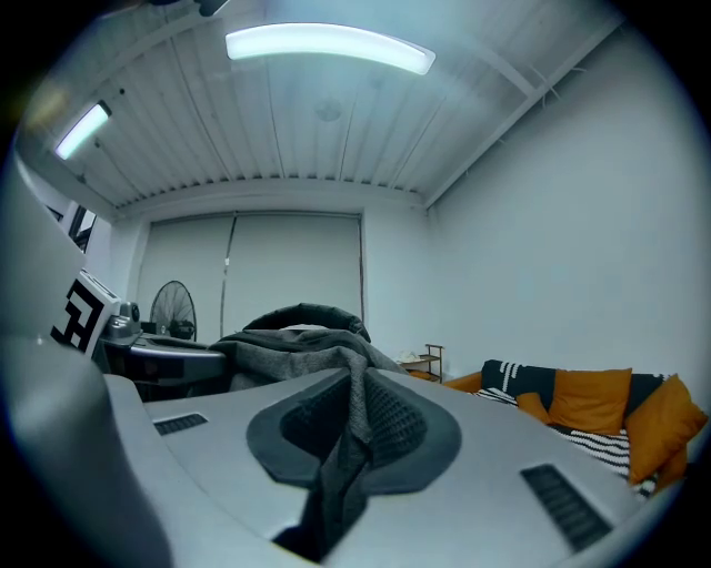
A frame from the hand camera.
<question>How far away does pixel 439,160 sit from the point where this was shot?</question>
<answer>76.4 inches</answer>
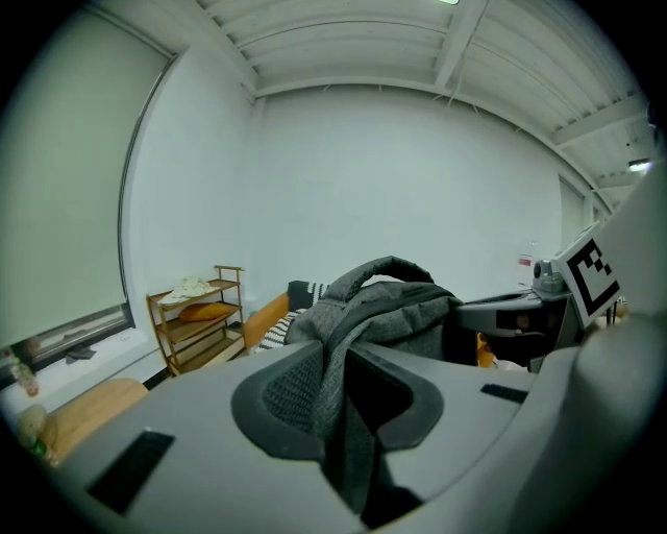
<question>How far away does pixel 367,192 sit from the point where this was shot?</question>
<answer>59.3 inches</answer>
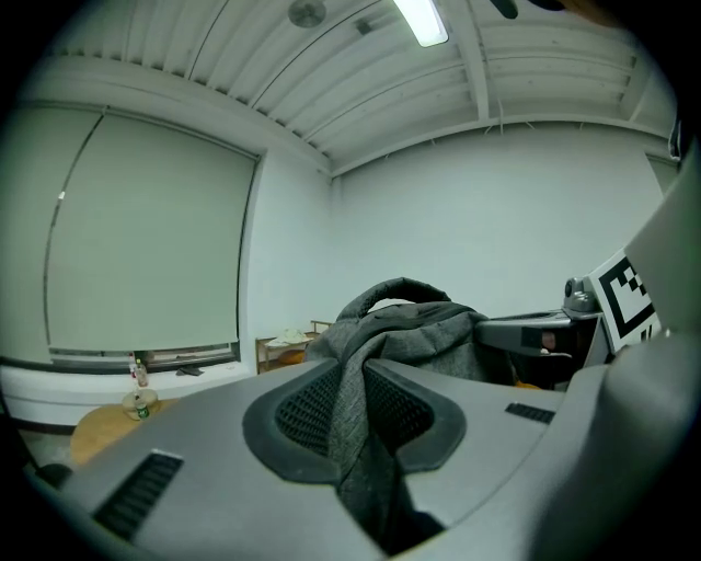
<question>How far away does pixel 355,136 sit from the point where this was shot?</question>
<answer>74.5 inches</answer>
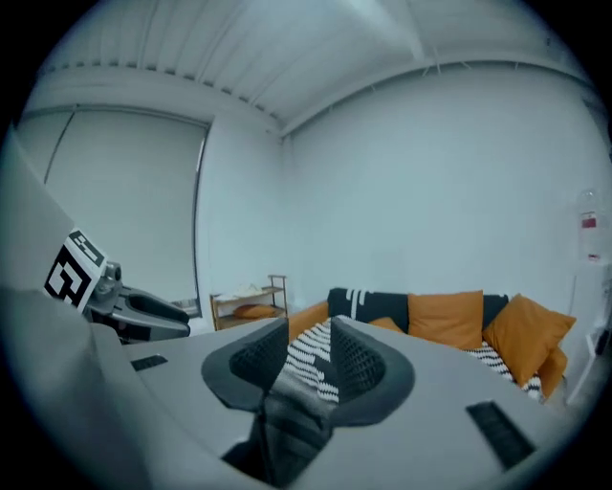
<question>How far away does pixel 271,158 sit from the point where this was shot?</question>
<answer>80.5 inches</answer>
